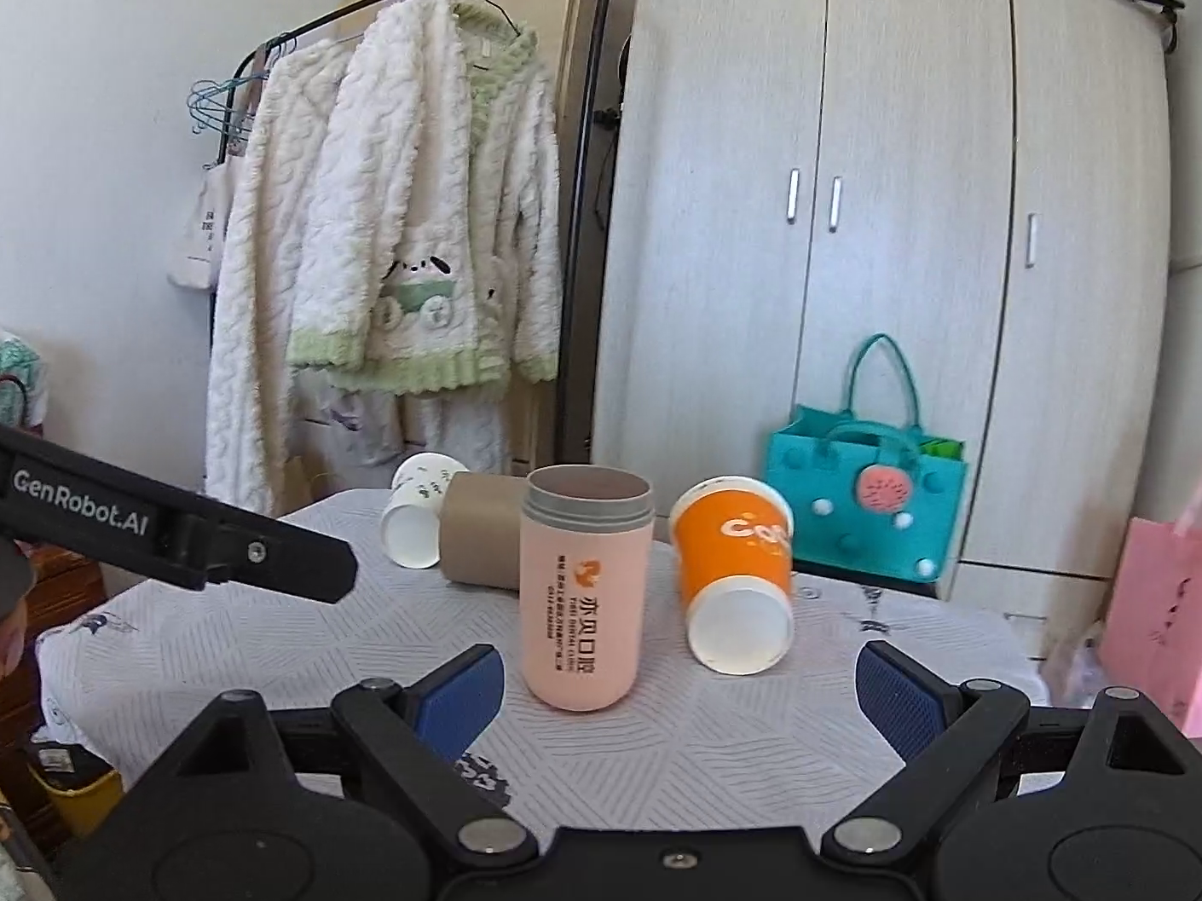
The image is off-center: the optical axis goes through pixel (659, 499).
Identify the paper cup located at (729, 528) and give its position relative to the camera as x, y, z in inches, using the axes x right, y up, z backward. [1.3, -0.4, -15.3]
